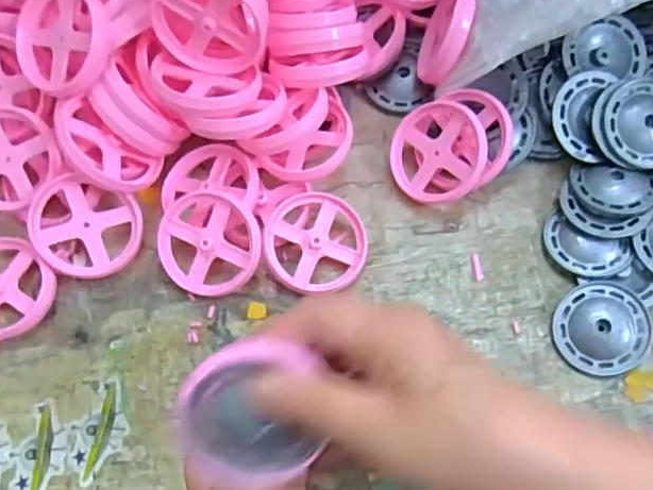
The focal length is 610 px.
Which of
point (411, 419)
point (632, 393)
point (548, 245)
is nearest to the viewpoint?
point (411, 419)

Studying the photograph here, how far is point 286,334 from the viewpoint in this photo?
0.247 meters

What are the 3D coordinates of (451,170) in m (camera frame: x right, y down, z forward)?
(0.081, -0.047, 0.391)

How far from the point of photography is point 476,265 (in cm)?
38.8

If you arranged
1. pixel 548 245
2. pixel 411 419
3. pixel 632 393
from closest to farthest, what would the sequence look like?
pixel 411 419
pixel 632 393
pixel 548 245

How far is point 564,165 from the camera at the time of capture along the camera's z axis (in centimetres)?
40.5

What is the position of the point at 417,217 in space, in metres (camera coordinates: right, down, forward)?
(0.061, -0.017, 0.403)

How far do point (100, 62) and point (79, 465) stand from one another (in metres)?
0.238

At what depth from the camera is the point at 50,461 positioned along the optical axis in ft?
1.183

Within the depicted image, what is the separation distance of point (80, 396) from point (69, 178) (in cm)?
13.6

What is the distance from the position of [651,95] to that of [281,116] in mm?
240

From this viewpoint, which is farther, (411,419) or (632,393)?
(632,393)

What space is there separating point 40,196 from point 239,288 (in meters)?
0.134

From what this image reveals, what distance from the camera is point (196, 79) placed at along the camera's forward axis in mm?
389

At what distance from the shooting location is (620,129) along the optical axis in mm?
388

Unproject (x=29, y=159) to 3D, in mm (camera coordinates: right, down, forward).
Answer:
(-192, -53, 419)

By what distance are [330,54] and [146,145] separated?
0.434ft

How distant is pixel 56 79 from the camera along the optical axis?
391mm

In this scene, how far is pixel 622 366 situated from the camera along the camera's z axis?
34.9cm

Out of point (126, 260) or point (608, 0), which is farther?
point (126, 260)

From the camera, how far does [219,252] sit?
0.381 meters

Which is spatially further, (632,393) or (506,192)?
(506,192)
